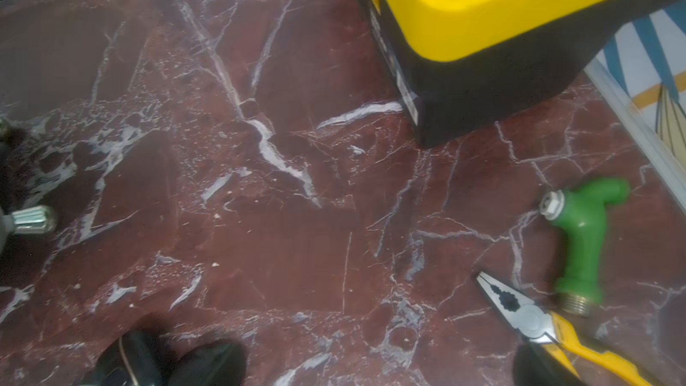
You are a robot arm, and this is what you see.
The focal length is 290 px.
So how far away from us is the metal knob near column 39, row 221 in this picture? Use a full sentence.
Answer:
The distance from the camera to the metal knob near column 39, row 221 is 254 millimeters.
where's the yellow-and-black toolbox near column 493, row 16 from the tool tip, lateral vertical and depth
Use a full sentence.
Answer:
In gripper coordinates, the offset from the fingertips to the yellow-and-black toolbox near column 493, row 16 is 46 millimeters right, 95 millimeters up and 72 millimeters forward.
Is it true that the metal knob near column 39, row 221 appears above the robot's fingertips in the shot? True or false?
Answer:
True.
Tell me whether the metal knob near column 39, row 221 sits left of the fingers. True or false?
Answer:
true
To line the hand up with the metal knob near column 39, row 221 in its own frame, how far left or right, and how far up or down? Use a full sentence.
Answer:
The in-plane displacement from the gripper axis to the metal knob near column 39, row 221 amounts to 298 millimeters left and 47 millimeters down.
